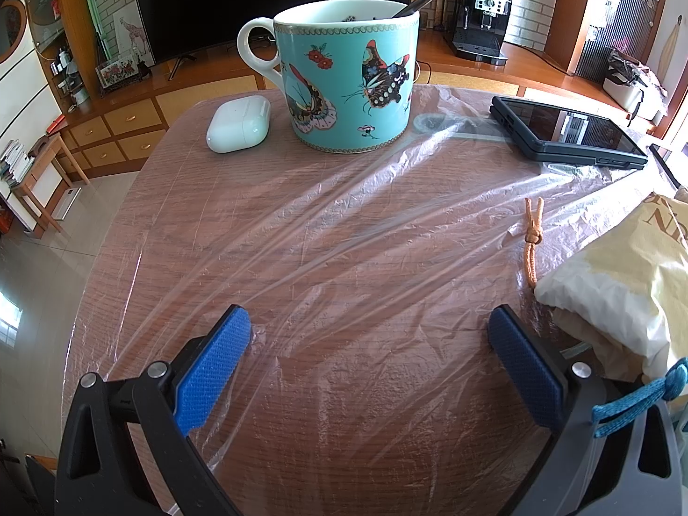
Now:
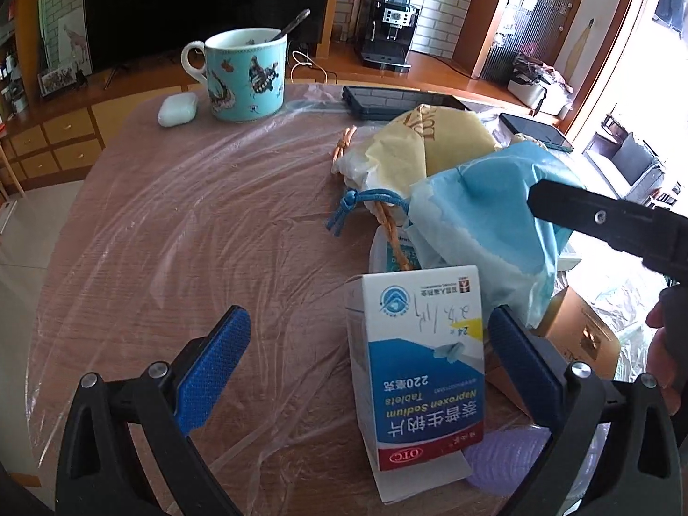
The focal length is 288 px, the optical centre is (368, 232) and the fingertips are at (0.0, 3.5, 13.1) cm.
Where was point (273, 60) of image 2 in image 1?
[402, 51]
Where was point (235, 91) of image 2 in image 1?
[336, 101]
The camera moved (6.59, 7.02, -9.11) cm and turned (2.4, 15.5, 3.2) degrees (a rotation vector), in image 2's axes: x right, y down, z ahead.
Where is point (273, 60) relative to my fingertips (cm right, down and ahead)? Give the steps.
Same point in image 1: (402, 51)
Lens distortion: too large to triangulate
Estimated depth ≈ 22.1 cm
Right of the camera ≈ -8.8 cm
Down from the camera ≈ -15.8 cm
From the fingertips = (right, down, depth) − fingertips = (-8.8, -15.8, 22.1) − (0.0, 3.5, 13.1) = (-8.8, -19.3, 9.0) cm
Between the fingers? no
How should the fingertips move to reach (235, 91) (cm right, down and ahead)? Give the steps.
Same point in image 1: (336, 101)
Lens distortion: too large to triangulate
Estimated depth ≈ 22.3 cm
Right of the camera ≈ -12.3 cm
Down from the camera ≈ -13.0 cm
From the fingertips = (right, down, depth) − fingertips = (-12.3, -13.0, 22.3) − (0.0, 3.5, 13.1) = (-12.3, -16.5, 9.2) cm
Between the fingers? no
